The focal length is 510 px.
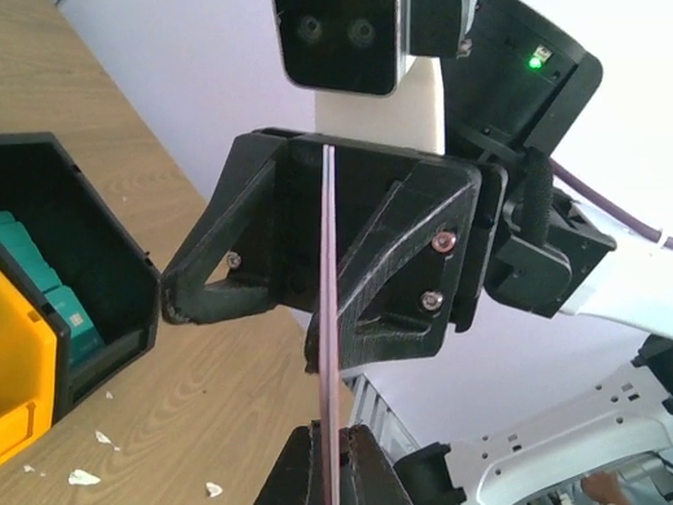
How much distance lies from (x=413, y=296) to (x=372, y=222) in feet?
0.126

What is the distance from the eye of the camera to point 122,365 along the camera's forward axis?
377mm

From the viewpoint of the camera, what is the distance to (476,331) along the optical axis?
759mm

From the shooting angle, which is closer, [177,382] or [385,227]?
[385,227]

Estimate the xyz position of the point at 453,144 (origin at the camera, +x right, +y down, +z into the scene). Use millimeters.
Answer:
(54, -49, 236)

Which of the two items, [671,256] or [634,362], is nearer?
[671,256]

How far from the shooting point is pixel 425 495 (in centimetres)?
46.0

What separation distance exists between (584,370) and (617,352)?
0.172 ft

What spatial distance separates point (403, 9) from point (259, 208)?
0.074 m

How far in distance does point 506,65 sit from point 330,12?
3.86 inches

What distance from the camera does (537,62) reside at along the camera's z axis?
0.714ft

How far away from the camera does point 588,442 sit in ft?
1.359

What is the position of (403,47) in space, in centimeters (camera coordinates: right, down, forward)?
(2.1, -6.3, 16.0)

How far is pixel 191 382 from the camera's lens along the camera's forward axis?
475mm

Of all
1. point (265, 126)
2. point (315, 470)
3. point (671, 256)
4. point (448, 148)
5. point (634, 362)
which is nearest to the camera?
point (315, 470)

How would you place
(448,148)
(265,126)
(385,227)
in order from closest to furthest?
1. (385,227)
2. (448,148)
3. (265,126)

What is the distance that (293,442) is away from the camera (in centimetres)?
8.3

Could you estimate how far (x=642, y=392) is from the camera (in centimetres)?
41.4

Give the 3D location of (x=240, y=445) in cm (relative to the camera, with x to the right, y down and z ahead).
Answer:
(-9.2, 18.6, 48.0)

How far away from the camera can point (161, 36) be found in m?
0.720

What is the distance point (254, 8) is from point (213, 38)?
7.1 cm

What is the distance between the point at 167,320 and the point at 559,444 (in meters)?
0.400

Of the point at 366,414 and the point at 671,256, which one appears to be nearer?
the point at 671,256
